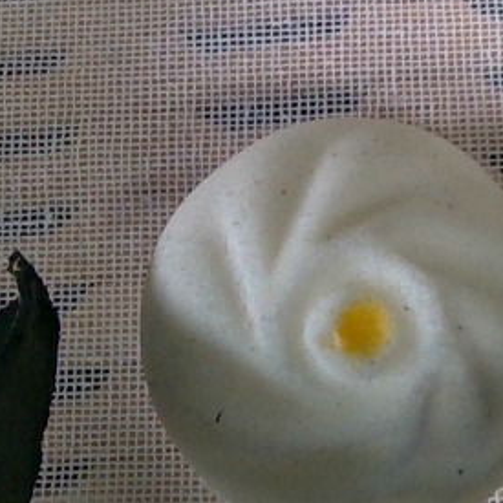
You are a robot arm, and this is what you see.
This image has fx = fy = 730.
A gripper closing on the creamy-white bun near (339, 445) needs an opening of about 2.0 inches.
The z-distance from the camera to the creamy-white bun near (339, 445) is 3.2 inches.
